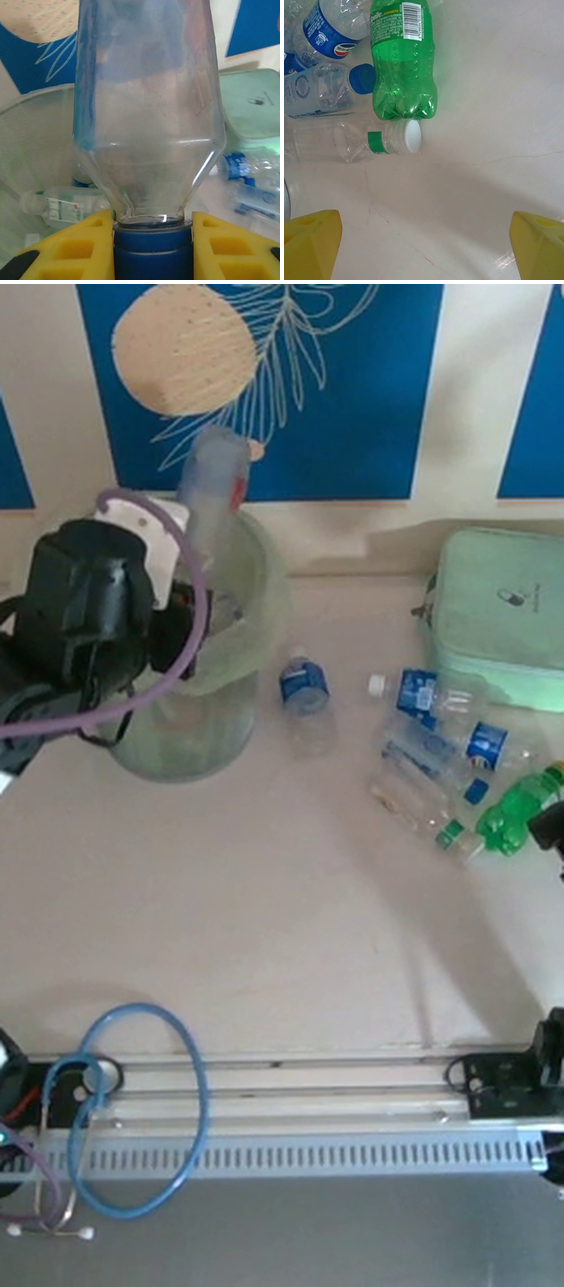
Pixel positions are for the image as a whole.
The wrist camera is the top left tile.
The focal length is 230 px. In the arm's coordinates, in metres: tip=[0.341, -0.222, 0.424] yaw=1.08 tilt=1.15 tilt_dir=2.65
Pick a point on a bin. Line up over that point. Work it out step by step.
Bin: pixel (5, 146)
Going straight down, the gripper lands at: (154, 225)
Error right in the picture ~ -0.215 m
Error up in the picture ~ 0.173 m
Picture right, in the arm's axes = (cos(yaw), sin(yaw)) = (cos(1.08), sin(1.08)) = (0.471, 0.882)
Picture up, in the arm's axes = (-sin(yaw), cos(yaw)) = (-0.882, 0.471)
Move = error right * picture right + error up * picture up = -0.215 * (0.471, 0.882) + 0.173 * (-0.882, 0.471) = (-0.254, -0.108) m
Goal = tip + move = (0.341, -0.222) + (-0.254, -0.108) = (0.087, -0.330) m
Distance to move = sqrt((-0.254)**2 + (-0.108)**2) = 0.276 m
Lined up before moving (within 0.02 m)? 0.276 >= 0.02, so no
